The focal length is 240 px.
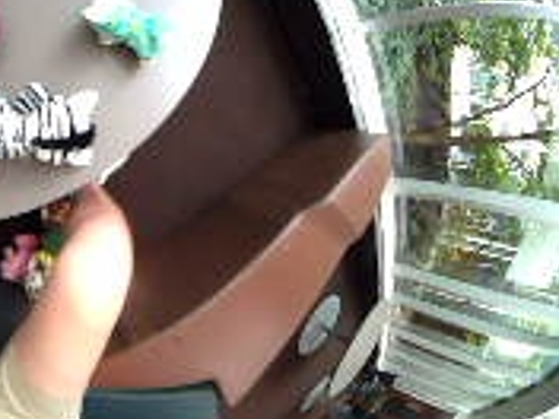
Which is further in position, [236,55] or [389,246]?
[389,246]

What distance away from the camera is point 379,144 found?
42.62 inches

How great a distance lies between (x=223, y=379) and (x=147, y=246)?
567 mm

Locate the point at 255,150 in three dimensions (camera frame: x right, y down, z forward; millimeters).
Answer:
(-111, -287, 1153)

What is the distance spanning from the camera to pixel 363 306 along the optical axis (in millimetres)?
2777

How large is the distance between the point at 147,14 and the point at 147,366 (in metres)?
0.757

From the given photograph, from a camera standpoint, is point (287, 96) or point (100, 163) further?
point (287, 96)

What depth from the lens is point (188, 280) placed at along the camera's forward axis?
25.84 inches

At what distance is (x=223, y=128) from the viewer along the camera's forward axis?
3.275 feet

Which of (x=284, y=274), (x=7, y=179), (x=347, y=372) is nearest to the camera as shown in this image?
(x=7, y=179)

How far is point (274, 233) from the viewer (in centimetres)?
75.3

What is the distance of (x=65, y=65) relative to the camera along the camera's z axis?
0.716ft

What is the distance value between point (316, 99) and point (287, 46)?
1.243ft

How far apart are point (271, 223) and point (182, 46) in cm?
58.2

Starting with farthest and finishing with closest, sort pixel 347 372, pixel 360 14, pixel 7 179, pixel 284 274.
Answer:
pixel 347 372 > pixel 360 14 > pixel 284 274 > pixel 7 179

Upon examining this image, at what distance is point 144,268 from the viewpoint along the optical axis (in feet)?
2.410

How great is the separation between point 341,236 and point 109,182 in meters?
0.940

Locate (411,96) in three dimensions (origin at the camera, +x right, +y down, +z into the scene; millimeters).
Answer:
(898, -686, 1395)

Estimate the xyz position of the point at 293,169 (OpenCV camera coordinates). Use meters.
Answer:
(0.065, -0.171, 1.053)

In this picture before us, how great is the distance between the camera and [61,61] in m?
0.213

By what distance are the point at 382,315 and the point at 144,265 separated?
1.826 m

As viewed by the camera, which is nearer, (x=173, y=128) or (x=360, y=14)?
(x=173, y=128)

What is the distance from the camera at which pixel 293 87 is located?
1.281 m
